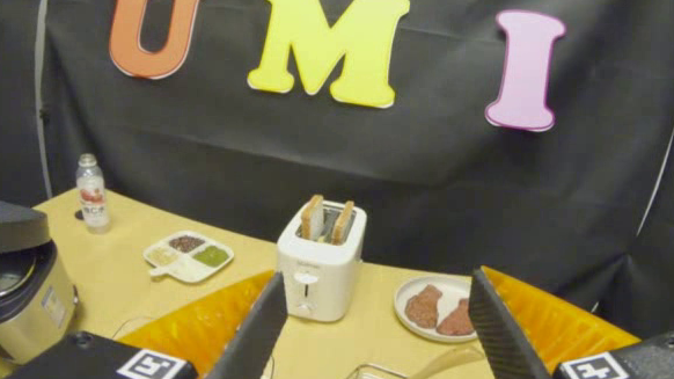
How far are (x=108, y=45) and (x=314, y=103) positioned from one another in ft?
2.107

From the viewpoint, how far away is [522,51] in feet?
2.374

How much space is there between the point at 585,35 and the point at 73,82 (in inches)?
56.38

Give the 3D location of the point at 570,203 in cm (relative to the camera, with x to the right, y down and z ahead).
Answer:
(57.1, 6.1, 80.3)

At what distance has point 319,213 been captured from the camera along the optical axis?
687mm

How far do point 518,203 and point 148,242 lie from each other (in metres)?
0.870

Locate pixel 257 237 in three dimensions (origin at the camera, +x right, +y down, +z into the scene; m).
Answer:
(-0.212, 0.148, 0.985)

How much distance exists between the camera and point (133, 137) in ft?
3.056

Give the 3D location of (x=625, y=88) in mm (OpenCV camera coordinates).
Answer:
(712, -254, 693)

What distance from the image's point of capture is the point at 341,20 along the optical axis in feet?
2.600

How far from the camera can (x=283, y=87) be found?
0.862m

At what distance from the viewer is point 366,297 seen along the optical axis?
2.332 ft

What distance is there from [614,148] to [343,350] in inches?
31.51

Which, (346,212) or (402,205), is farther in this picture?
(402,205)

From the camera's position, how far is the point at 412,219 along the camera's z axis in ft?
2.944

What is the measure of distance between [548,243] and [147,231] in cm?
98.8

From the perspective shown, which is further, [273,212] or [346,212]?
[273,212]

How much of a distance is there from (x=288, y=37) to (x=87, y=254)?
738mm

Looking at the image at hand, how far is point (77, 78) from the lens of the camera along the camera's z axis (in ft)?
2.897

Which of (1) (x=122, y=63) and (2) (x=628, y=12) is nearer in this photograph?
(2) (x=628, y=12)

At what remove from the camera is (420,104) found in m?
0.818
